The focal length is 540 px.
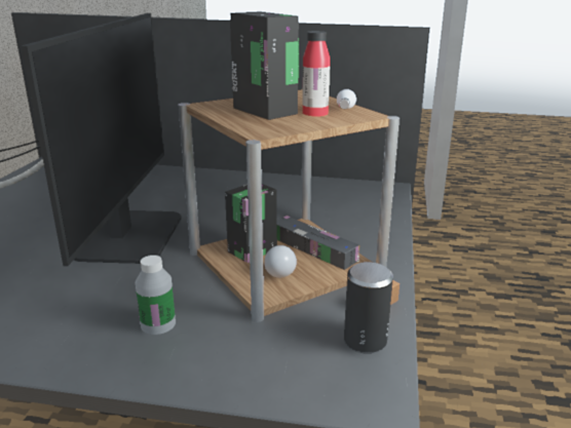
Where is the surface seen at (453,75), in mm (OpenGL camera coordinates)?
(819, 675, -2582)

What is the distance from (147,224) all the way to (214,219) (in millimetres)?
144

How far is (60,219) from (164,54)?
0.711 metres

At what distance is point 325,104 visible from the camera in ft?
2.889

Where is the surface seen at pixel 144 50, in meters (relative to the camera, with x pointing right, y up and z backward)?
(-0.303, 0.352, -1.172)

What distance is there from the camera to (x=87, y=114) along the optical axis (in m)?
0.908

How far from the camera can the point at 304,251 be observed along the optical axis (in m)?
1.050

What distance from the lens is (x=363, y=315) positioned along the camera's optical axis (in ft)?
2.521

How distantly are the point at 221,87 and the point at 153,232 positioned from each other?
0.469 meters

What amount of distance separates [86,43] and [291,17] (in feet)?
1.122

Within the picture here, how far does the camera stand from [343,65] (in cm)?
132.3

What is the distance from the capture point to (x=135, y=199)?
1318 mm

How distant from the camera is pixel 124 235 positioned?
1.126 metres

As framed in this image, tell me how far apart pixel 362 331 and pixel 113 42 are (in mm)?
684

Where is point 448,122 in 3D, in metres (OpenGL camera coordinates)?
(0.823, 0.461, -2.681)

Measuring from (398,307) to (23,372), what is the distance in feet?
1.882

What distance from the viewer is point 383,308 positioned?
2.517 feet

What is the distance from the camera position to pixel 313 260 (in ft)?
3.363

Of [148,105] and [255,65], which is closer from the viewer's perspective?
[255,65]
